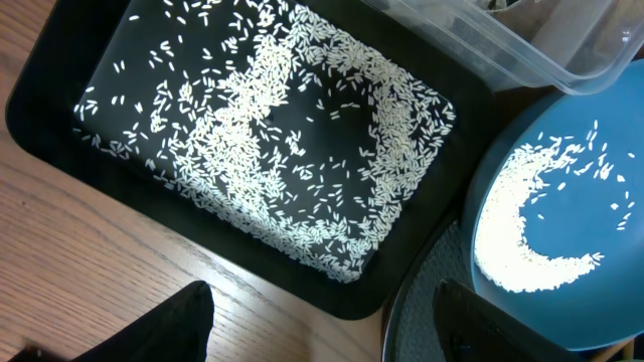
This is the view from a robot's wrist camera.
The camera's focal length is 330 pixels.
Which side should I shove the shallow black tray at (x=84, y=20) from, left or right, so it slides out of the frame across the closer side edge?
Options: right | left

right

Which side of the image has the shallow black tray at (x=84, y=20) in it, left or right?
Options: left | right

left

